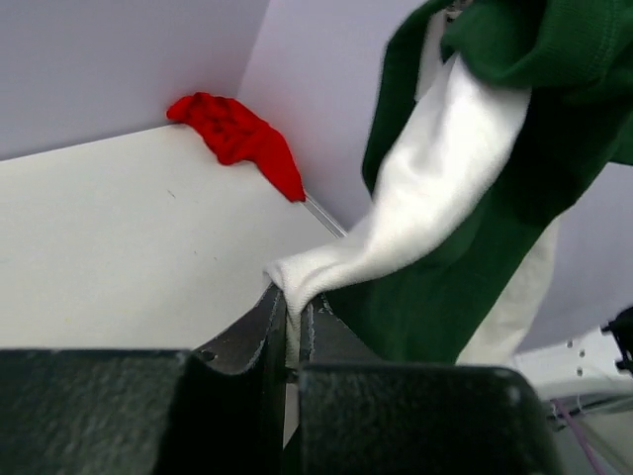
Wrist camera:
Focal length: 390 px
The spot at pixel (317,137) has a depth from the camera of 86.9 centimeters.
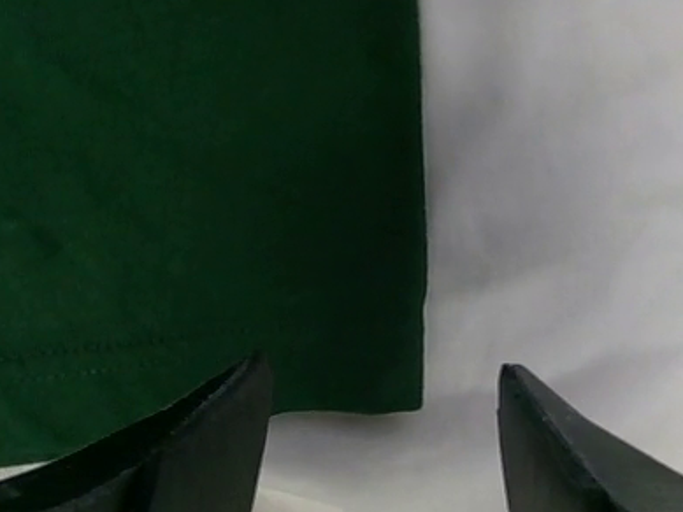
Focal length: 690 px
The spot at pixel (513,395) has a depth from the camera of 12.8 centimeters.
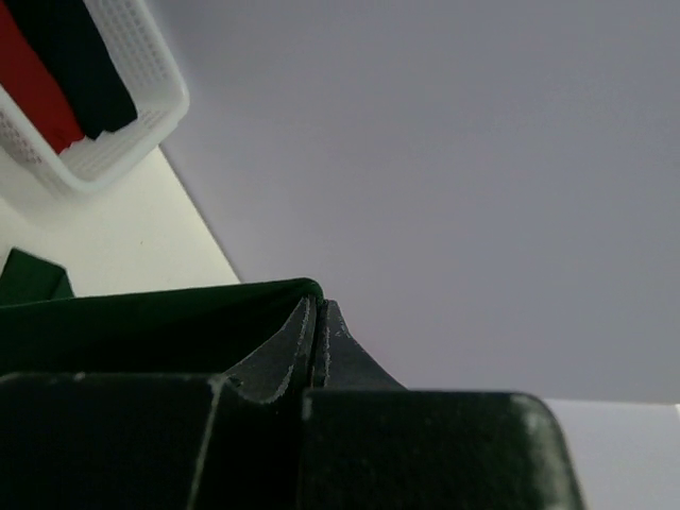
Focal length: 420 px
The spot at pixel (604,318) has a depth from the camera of 73.3 centimeters.
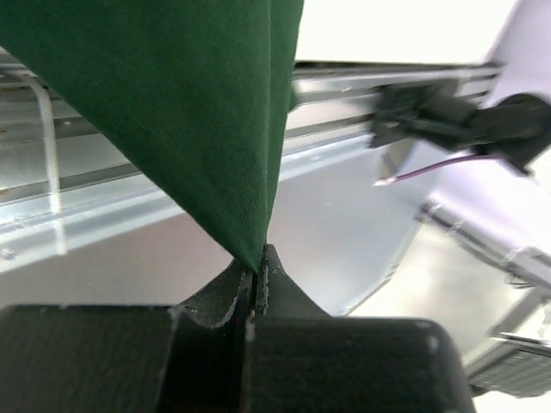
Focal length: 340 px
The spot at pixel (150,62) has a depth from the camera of 13.1 centimeters.
